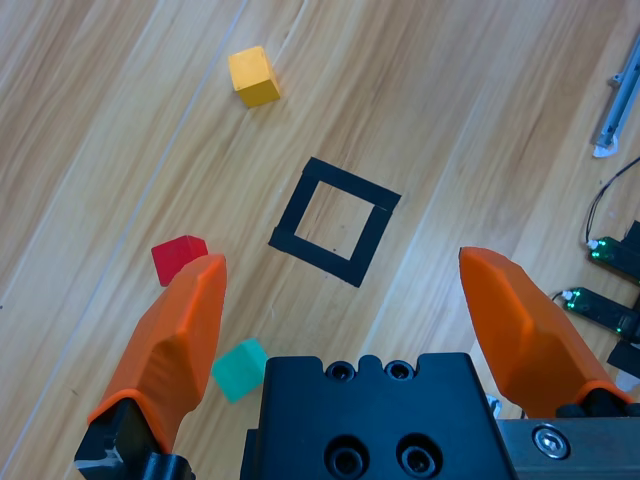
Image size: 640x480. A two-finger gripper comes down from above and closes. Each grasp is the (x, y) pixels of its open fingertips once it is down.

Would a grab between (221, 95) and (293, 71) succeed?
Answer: Yes

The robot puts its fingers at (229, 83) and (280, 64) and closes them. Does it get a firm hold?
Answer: Yes

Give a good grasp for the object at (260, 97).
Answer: [[231, 92], [284, 74]]

